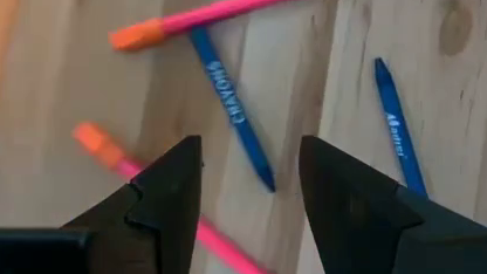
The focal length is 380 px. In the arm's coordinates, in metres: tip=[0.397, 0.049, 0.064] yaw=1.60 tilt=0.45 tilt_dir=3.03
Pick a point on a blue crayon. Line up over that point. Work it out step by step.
Blue crayon: pixel (231, 107)
Going straight down, the gripper lands at: (234, 143)
Gap right in the picture ≈ -0.002 m
Gap up in the picture ≈ 0.017 m
Picture right, in the arm's axes = (cos(yaw), sin(yaw)) = (cos(1.60), sin(1.60)) = (-0.029, 1.000)
Picture up, in the arm's axes = (-sin(yaw), cos(yaw)) = (-1.000, -0.029)
Move = gap right × picture right + gap up × picture up = -0.002 × (-0.029, 1.000) + 0.017 × (-1.000, -0.029) = (-0.017, -0.002) m
Goal = tip + move = (0.397, 0.049) + (-0.017, -0.002) = (0.380, 0.047) m
Distance to move = √((-0.017)² + (-0.002)²) = 0.017 m
Lined up to begin with (within 0.02 m)? 0.017 < 0.02, so yes
